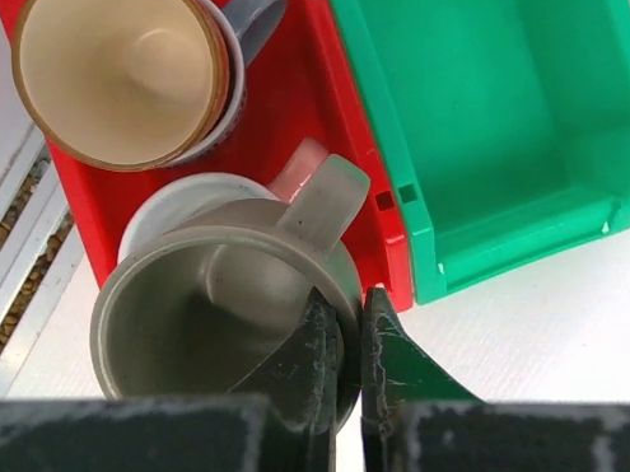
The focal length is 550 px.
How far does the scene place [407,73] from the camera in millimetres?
289

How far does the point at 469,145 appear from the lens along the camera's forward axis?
29.2 cm

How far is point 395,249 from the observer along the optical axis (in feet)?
0.736

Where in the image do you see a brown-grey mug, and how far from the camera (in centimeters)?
[200,309], 17.5 centimeters

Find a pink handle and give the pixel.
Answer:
(299, 168)

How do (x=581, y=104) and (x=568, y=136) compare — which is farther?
(x=568, y=136)

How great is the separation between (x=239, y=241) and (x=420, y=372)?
57mm

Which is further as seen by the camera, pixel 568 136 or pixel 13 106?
pixel 13 106

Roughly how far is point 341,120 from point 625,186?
14.0cm

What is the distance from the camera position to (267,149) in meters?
0.290

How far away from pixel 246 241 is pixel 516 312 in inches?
8.72

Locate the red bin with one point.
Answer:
(320, 117)

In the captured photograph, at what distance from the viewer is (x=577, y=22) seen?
24.3cm

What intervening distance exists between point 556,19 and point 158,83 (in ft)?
0.624

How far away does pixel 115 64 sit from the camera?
0.213m

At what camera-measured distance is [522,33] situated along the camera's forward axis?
0.288 metres

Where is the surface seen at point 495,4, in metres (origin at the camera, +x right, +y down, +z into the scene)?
(0.098, -0.125, 0.287)

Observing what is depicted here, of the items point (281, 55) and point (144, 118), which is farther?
point (281, 55)

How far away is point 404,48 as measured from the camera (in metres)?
0.289

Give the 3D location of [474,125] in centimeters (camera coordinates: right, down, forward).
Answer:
(8.7, -6.0, 29.1)

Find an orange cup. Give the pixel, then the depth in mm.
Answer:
[122, 60], 215 mm
